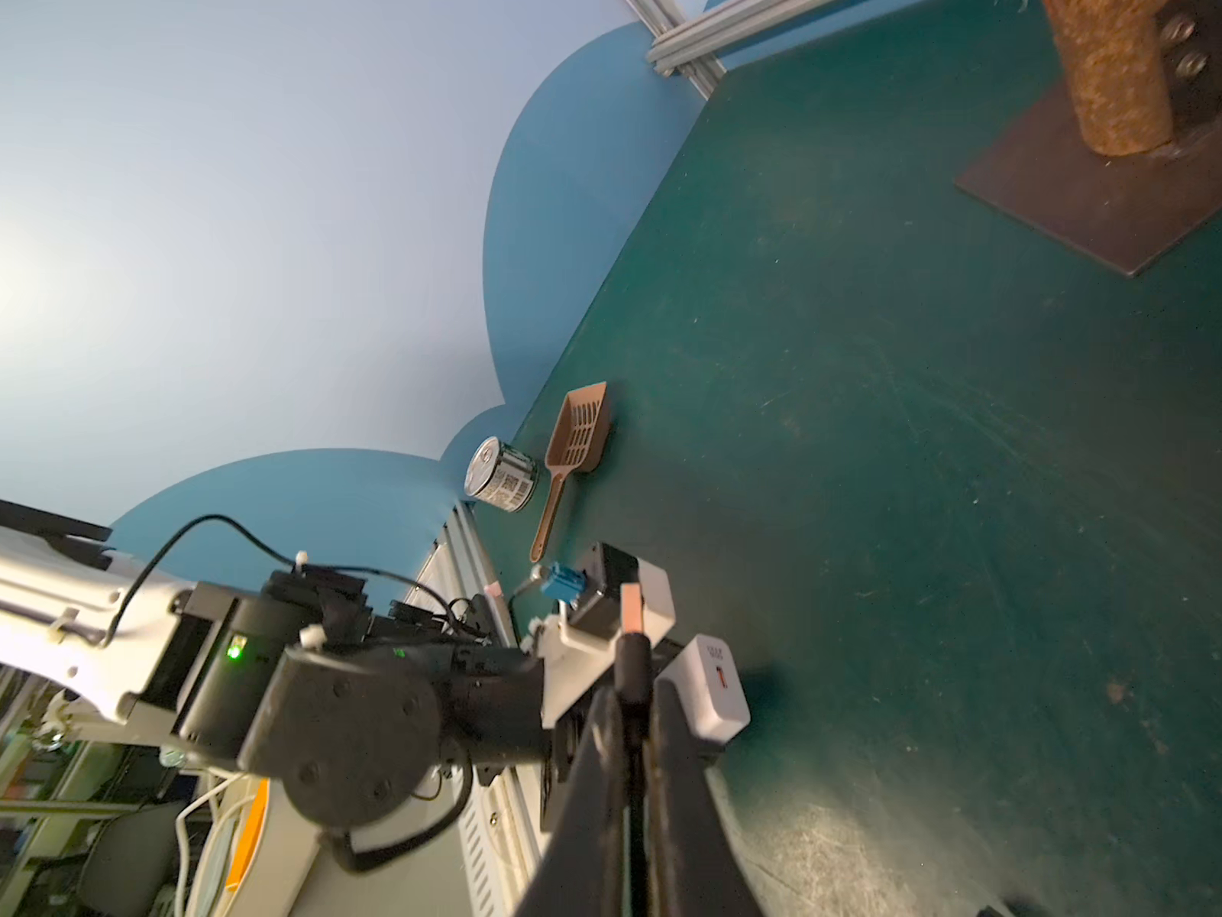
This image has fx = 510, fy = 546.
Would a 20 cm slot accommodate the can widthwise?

Yep

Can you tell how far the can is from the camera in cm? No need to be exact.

64 cm

